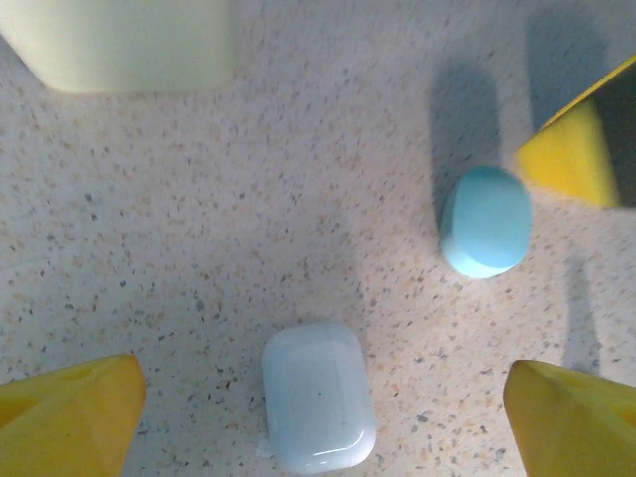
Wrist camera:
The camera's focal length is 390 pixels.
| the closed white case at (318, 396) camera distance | 0.159 m |
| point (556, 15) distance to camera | 0.293 m |
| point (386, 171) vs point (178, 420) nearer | point (178, 420) |
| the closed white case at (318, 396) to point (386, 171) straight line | 0.130 m |
